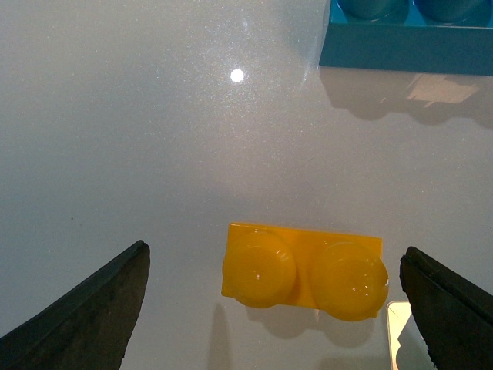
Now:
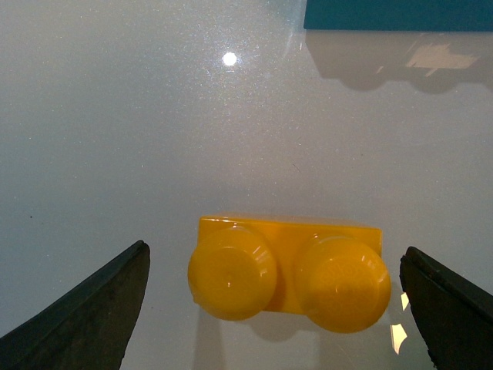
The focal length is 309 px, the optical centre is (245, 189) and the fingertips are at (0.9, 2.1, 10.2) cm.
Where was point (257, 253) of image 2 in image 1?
[280, 253]
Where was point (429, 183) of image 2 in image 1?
[424, 202]
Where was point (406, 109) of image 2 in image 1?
[405, 136]
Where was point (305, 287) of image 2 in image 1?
[319, 282]
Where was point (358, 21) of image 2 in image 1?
[366, 61]
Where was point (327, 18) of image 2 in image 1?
[340, 57]
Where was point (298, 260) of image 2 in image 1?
[312, 261]
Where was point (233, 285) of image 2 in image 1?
[261, 278]
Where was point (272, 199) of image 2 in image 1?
[285, 210]
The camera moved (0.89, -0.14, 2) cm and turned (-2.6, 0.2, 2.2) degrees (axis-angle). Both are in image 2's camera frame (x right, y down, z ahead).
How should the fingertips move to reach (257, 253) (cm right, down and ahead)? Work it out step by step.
In image 1: (280, 253)
Lens distortion: small
With the camera's turn undone = (280, 253) rotated by (2.6, -0.2, -2.2) degrees = (281, 237)
Parallax in x = 281 - 257 = 24 px
Pixels from centre = 281 - 245 = 36 px
Depth = (focal length * move right - pixels from centre * move ahead) / parallax = (309 * 0.89 - 36 * 2) / 24 = (275.01 - 72) / 24 = 203.01 / 24 = 8.5 cm
Right of the camera = (x - centre x) * depth / focal length = (257 - 245) * 8.5 / 309 = 0.3 cm
Down from the camera = (y - centre y) * depth / focal length = (253 - 189) * 8.5 / 309 = 1.8 cm
Offset = (right, down, depth) - fingertips = (0.3, 1.8, 8.5) - (0.9, 2.1, 10.2) = (-0.6, -0.3, -1.7) cm
Between the fingers? maybe
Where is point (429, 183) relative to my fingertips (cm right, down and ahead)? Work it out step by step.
In image 1: (424, 202)
Lens distortion: small
With the camera's turn undone = (424, 202) rotated by (2.6, -0.2, -2.2) degrees = (423, 181)
Parallax in x = 423 - 429 = -6 px, too small to triangulate
Depth ≈ 13.6 cm
Right of the camera = (x - centre x) * depth / focal length = (429 - 245) * 13.6 / 309 = 8.1 cm
Down from the camera = (y - centre y) * depth / focal length = (183 - 189) * 13.6 / 309 = -0.3 cm
Offset = (right, down, depth) - fingertips = (8.1, -0.3, 13.6) - (0.9, 2.1, 10.2) = (7.2, -2.4, 3.4) cm
Between the fingers? no
